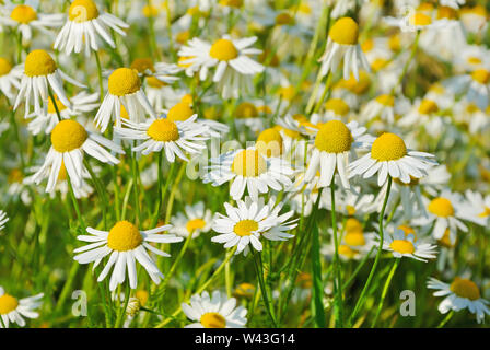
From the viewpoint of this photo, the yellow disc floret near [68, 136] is 189 millimeters away.
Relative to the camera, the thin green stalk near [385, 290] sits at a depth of 210 millimeters.
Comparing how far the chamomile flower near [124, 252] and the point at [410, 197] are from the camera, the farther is the point at [410, 197].
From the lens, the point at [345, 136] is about 198 millimeters away.
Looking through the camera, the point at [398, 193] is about 232 millimeters away.
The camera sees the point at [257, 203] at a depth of 200 millimeters.
